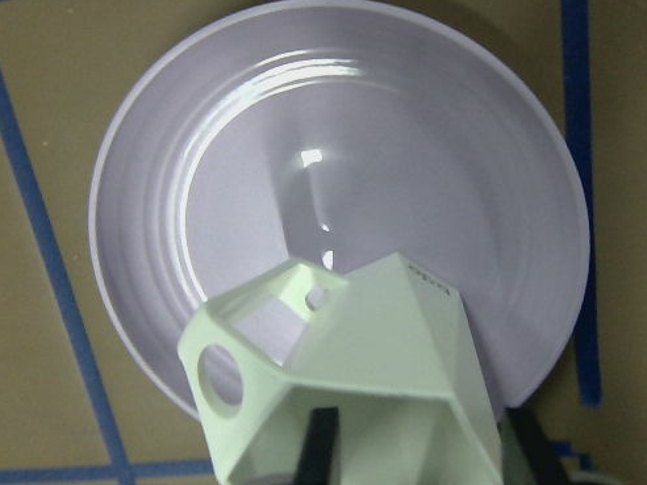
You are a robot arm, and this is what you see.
**Question:** What direction, left or right, puts the gripper in line with the plate located at 337,133?
Options: right | left
**Answer:** left

**Question:** Given the gripper's current pointing direction, how far ahead of the fingertips is the plate located at 337,133?
Options: 9.6 cm | 5.3 cm | 1.6 cm | 2.9 cm
**Answer:** 9.6 cm

